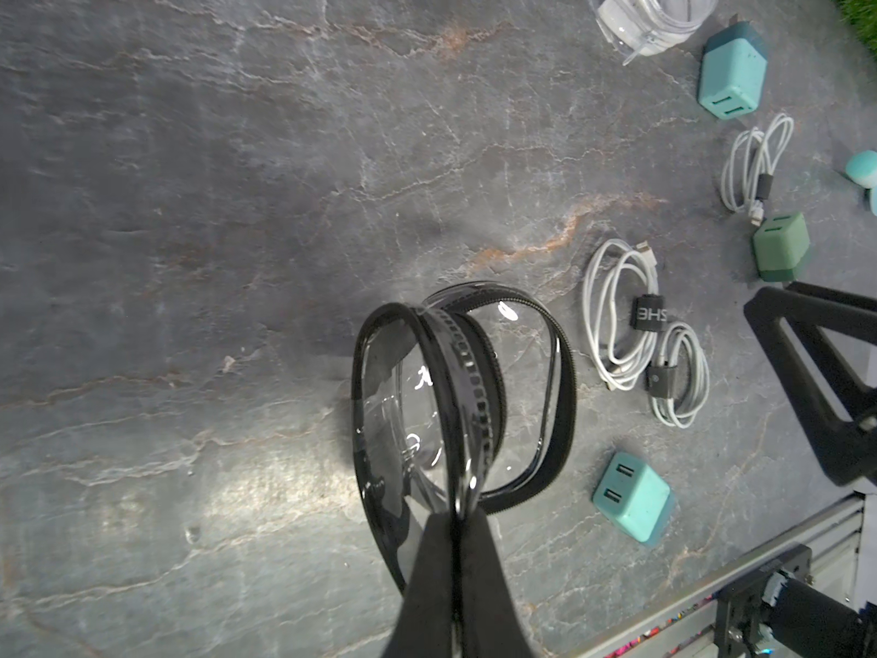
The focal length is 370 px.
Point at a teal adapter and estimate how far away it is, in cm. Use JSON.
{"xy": [735, 49], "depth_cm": 25.8}
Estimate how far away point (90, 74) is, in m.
0.121
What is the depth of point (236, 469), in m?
0.151
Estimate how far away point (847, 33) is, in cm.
39.9
